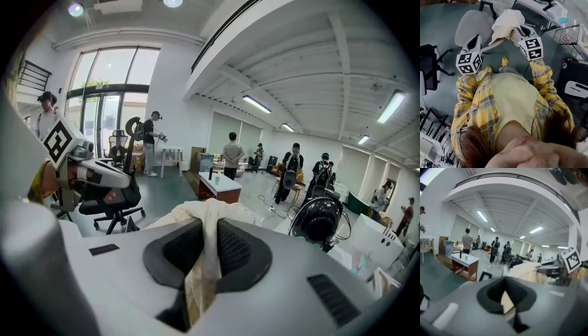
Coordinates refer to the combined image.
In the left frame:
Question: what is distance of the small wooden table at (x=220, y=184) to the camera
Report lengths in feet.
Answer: 4.2 feet

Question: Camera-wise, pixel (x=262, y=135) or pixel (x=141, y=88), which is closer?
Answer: Pixel (x=141, y=88)

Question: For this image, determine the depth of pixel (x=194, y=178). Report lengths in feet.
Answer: 9.0 feet

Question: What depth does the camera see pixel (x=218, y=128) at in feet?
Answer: 12.9 feet

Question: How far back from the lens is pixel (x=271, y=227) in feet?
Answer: 4.9 feet

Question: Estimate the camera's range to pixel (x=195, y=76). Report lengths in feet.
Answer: 5.7 feet

